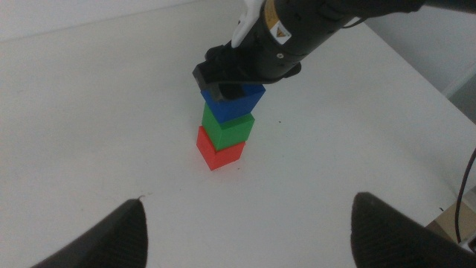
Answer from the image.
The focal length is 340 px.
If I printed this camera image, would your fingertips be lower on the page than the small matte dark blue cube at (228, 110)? Yes.
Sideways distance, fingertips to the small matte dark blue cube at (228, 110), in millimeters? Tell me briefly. About 14 mm left.
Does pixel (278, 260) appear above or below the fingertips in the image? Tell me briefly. In the image, pixel (278, 260) is below the fingertips.
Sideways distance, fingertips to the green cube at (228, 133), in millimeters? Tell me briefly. About 16 mm left.
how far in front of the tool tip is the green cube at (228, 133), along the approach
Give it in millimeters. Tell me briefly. The green cube at (228, 133): 300 mm.
